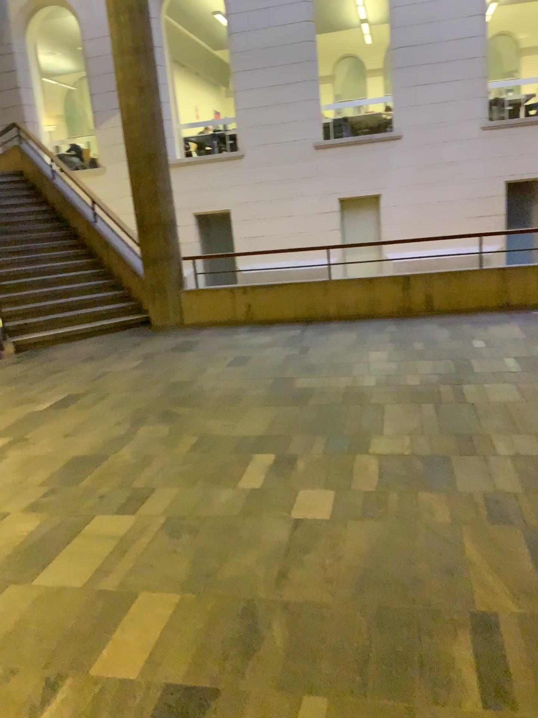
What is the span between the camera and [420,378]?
4.81 metres

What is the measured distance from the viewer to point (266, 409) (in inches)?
175

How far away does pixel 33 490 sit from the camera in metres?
3.44

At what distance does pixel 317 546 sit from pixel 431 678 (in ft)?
2.76

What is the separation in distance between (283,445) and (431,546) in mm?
1388

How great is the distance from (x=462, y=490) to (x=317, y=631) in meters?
1.22

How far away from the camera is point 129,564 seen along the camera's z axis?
2617 millimetres

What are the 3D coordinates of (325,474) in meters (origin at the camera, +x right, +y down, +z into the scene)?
(0.32, 0.68, 3.32)

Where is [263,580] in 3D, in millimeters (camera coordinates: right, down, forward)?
(-18, 931, 2422)

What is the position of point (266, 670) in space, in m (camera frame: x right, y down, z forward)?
(-0.01, 1.04, 1.95)

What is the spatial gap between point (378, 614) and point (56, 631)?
120 cm

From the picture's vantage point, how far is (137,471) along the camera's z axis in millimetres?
3590

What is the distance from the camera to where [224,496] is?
3.17 meters

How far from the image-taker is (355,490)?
3096 millimetres

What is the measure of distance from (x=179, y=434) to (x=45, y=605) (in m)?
1.80

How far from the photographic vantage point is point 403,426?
3887mm

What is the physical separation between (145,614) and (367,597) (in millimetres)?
845

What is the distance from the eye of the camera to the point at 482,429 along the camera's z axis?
373 cm
